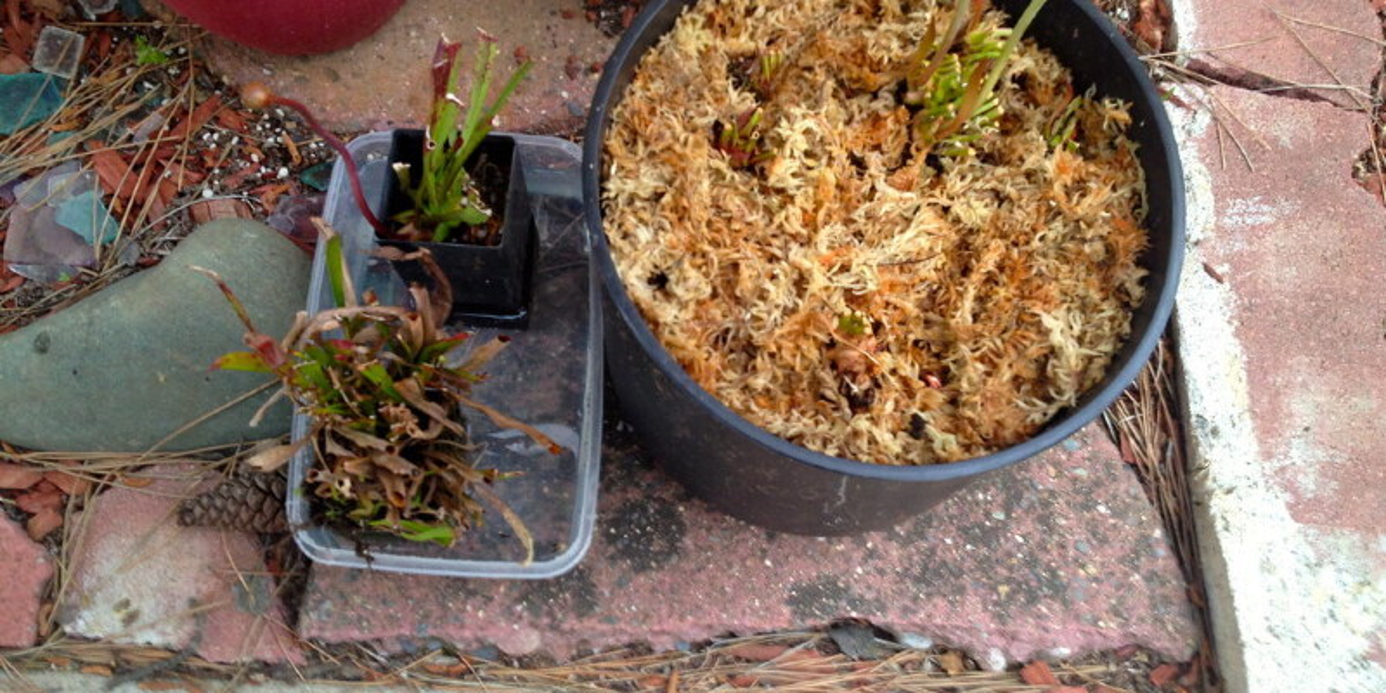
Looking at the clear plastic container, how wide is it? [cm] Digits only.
13.7
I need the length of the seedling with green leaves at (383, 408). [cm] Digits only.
16.3
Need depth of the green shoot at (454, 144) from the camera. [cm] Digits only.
48.7
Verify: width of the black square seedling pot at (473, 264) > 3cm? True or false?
True.
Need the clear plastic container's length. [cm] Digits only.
19.7
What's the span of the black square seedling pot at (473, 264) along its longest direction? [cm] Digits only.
9.1
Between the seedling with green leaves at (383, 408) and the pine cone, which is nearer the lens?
seedling with green leaves
